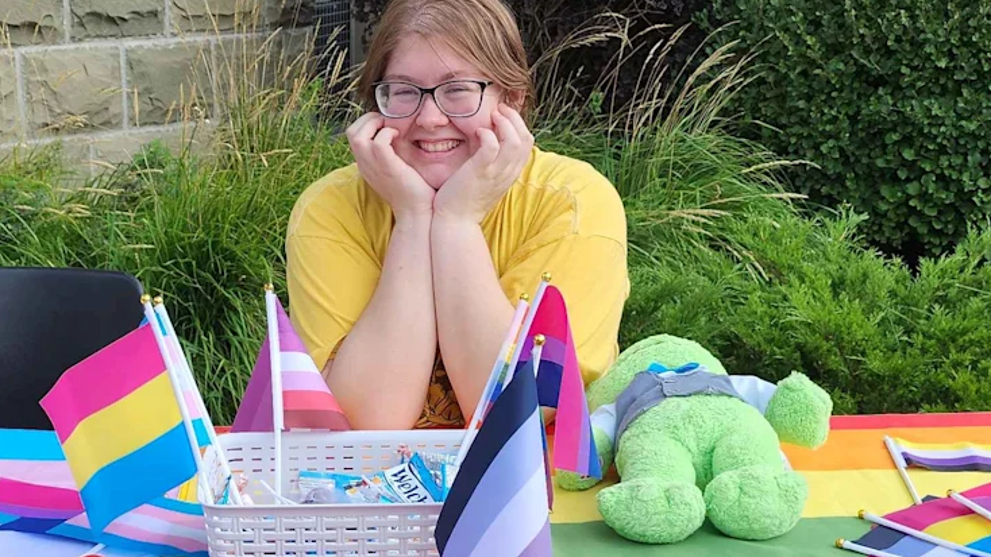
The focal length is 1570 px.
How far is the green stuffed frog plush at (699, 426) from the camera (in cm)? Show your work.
Opposite edges: (594, 421), (830, 421)
Physical span ≈ 31.9 cm
Apparent span = 830 - 594 = 236 px
Distance = focal length · physical span / apparent span = 1570 · 31.9 / 236 = 212.2 cm
